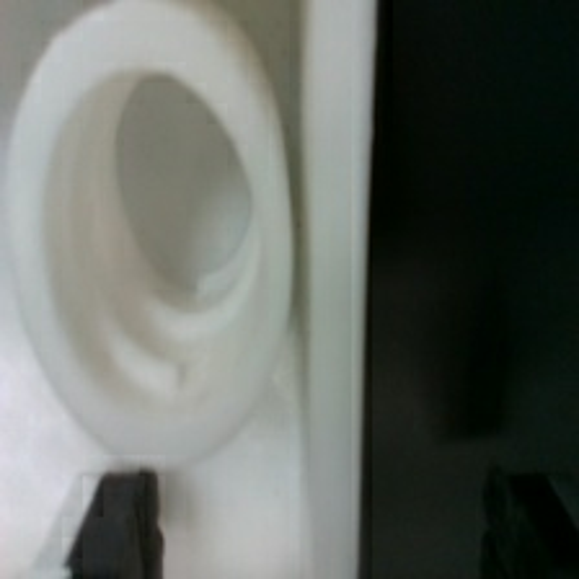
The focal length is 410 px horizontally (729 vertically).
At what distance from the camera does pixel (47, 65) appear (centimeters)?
5.9 centimeters.
